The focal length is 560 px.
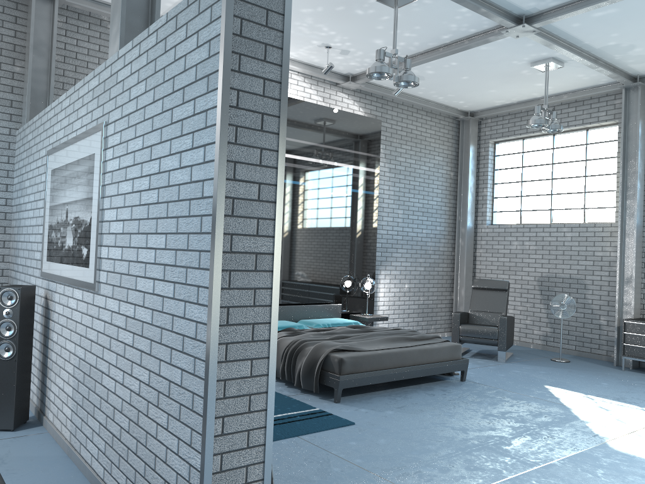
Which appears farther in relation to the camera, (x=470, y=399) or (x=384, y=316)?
(x=384, y=316)

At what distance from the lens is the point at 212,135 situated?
2230mm

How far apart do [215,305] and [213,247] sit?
22 cm

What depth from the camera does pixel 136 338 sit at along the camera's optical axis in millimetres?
2789

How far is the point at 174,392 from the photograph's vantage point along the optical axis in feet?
7.89

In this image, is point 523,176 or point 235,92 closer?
point 235,92

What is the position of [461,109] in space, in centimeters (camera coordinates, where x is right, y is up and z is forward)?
(243, 231, 976)

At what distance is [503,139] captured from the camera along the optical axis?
32.0ft

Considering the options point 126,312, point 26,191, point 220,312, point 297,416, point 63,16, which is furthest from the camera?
point 63,16

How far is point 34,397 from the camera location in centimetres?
452

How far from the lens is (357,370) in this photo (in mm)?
5349

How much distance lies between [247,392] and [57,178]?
278cm

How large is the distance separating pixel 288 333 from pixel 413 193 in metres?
4.06

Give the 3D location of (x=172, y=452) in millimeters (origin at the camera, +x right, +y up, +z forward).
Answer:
(-644, -903, 2393)

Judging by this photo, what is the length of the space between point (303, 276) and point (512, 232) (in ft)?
12.7

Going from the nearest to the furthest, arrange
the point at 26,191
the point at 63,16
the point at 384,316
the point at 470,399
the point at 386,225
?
the point at 26,191
the point at 470,399
the point at 63,16
the point at 384,316
the point at 386,225

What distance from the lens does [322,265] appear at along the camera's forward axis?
802cm

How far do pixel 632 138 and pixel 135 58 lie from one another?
7.14 metres

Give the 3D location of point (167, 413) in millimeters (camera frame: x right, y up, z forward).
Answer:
(-677, -752, 2447)

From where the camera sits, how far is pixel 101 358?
321 cm

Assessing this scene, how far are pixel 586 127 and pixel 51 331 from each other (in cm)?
795

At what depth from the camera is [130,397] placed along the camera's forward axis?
2.82m

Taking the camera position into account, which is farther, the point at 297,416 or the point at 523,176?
the point at 523,176
